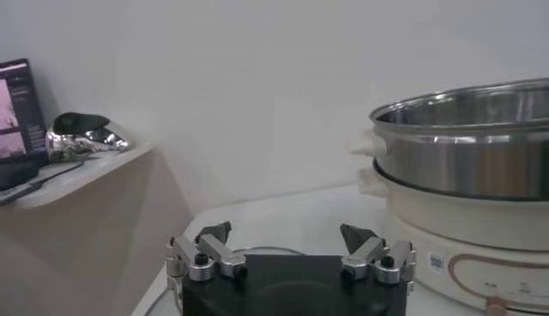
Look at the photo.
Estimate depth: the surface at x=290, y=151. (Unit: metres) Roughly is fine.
0.73 m
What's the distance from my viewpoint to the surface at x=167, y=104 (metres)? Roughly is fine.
0.71 m
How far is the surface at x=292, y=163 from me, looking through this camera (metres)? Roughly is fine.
0.74 m
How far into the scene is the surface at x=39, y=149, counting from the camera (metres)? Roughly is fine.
0.69 m
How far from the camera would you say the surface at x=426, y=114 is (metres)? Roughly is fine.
0.45 m
